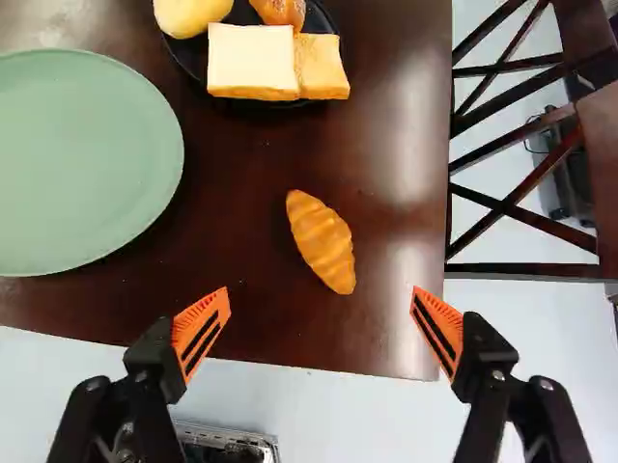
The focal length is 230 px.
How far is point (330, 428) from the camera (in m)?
0.91
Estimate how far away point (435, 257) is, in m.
0.35
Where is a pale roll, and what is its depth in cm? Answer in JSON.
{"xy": [191, 13], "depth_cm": 27.4}
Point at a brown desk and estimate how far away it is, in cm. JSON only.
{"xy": [240, 221], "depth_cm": 28.3}
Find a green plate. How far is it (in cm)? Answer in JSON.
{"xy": [77, 164], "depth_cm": 23.6}
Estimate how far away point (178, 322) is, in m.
0.13
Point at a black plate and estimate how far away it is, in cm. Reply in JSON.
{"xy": [185, 60], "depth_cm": 29.3}
